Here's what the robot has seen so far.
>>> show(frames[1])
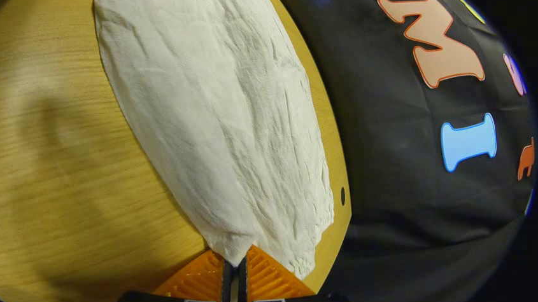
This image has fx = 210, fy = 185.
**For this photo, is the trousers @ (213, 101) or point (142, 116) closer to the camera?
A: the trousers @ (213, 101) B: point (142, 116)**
B

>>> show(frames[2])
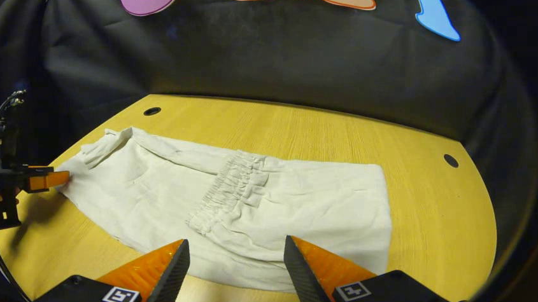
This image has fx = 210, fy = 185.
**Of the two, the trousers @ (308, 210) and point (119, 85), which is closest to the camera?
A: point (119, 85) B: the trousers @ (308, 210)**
B

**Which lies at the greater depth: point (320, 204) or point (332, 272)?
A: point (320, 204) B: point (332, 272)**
A

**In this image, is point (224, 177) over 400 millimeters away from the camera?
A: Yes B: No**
B

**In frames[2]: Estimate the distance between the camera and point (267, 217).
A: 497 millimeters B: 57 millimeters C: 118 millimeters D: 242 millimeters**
D

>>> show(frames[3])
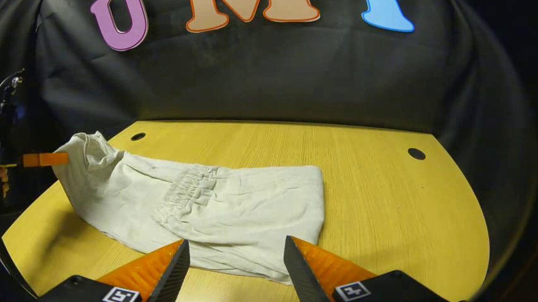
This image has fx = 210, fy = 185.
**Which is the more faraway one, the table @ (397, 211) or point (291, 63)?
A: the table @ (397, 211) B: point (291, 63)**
B

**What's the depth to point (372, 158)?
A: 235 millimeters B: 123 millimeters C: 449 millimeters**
C

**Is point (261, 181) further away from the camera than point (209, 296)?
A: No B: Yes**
B

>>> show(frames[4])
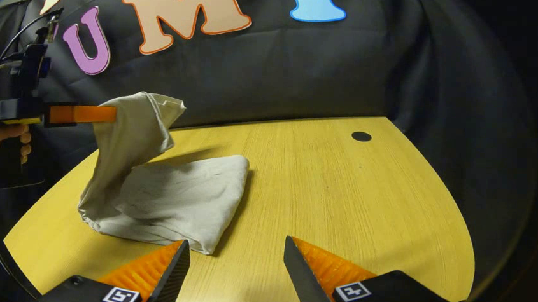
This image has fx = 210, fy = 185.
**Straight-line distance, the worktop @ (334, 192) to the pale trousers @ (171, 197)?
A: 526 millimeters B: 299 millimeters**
B

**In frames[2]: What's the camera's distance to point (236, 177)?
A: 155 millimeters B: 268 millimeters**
B

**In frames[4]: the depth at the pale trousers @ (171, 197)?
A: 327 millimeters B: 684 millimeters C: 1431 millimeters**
A

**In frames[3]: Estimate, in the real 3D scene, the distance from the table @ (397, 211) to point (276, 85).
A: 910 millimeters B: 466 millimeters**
B

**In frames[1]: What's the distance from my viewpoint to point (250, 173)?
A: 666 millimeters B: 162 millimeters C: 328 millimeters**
B

